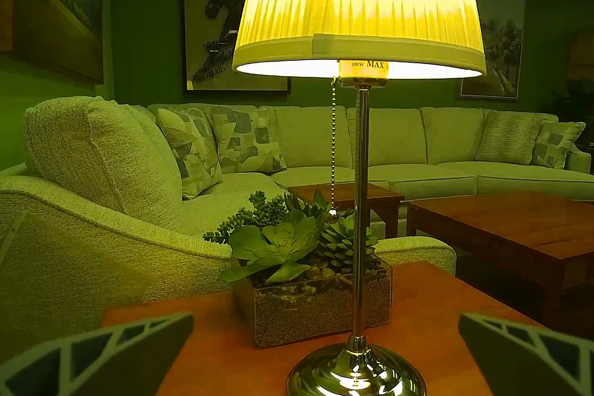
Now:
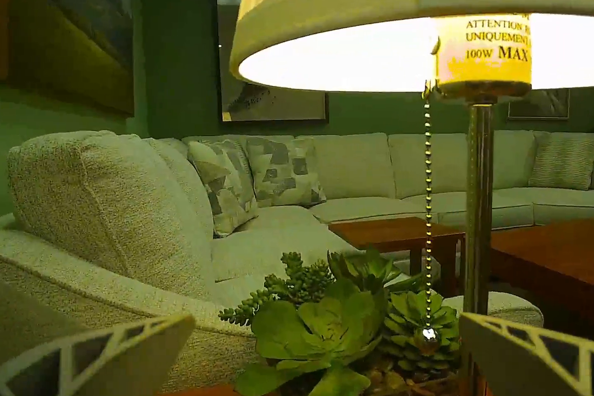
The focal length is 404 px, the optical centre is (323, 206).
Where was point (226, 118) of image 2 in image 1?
[191, 87]
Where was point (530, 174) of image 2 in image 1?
[477, 149]
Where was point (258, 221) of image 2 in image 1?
[222, 185]
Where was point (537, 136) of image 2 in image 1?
[486, 114]
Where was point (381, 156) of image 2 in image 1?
[340, 128]
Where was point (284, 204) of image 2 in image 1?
[246, 170]
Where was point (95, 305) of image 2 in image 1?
[103, 232]
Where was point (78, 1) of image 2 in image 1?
out of view
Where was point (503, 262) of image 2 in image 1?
[442, 224]
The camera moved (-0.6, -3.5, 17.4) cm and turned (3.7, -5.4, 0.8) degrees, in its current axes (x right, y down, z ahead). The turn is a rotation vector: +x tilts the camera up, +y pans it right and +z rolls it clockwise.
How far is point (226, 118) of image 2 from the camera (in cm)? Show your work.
In image 1: (191, 87)
Lens distortion: small
Without the rotation = (191, 87) rotated by (-3.7, 5.4, -0.8) degrees = (232, 119)
Disparity in x = 232 − 226 = 6 px, too small to triangulate
Depth by eye ≈ 273.1 cm
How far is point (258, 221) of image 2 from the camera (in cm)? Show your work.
In image 1: (222, 185)
Lens distortion: small
Without the rotation = (222, 185) rotated by (-3.7, 5.4, -0.8) degrees = (262, 212)
Disparity in y = 212 − 221 = -9 px, too small to triangulate
Depth by eye ≈ 201.3 cm
